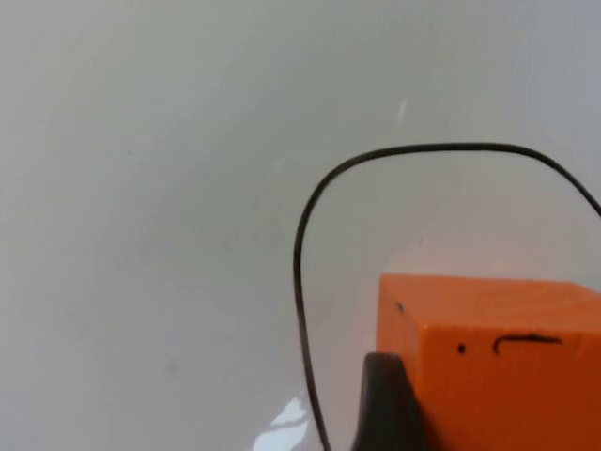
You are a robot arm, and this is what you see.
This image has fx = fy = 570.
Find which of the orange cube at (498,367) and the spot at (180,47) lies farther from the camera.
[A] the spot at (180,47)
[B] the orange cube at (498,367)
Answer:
[A] the spot at (180,47)
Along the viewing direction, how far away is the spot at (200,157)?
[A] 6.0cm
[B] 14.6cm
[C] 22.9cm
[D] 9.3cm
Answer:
[B] 14.6cm
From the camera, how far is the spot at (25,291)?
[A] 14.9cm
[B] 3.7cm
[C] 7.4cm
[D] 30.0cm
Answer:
[A] 14.9cm
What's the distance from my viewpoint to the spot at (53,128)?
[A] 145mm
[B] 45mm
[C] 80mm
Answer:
[A] 145mm
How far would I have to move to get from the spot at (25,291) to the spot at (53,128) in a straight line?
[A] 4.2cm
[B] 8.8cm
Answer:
[A] 4.2cm
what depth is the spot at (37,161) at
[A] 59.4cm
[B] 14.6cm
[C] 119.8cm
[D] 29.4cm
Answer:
[B] 14.6cm
